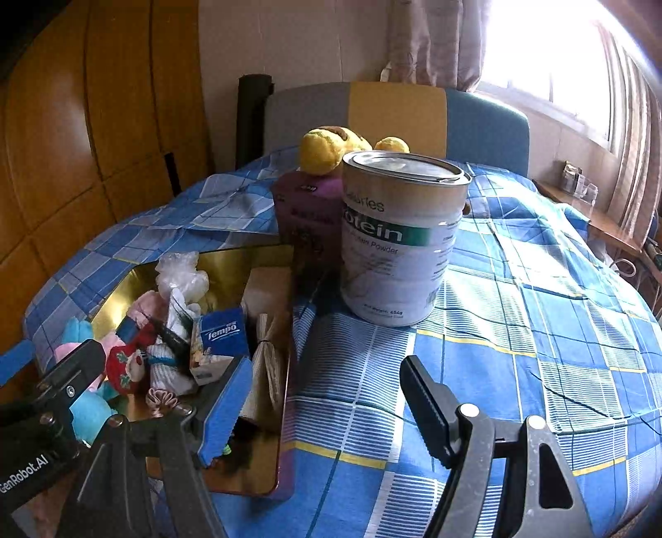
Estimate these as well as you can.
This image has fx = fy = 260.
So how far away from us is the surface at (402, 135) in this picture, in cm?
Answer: The camera sees the surface at (402, 135) at a depth of 76.7 centimetres.
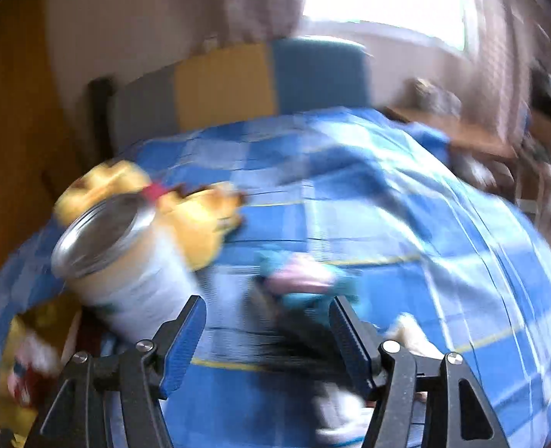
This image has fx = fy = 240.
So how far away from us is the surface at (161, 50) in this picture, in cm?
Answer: The camera sees the surface at (161, 50) at a depth of 79.7 centimetres.
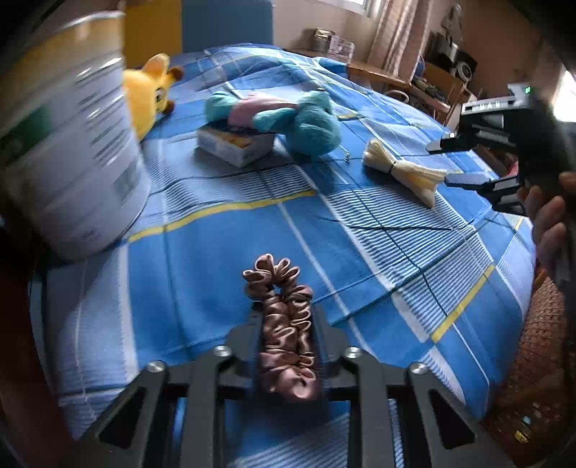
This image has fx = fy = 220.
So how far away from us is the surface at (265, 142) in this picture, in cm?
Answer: The camera sees the surface at (265, 142) at a depth of 19.7 centimetres.
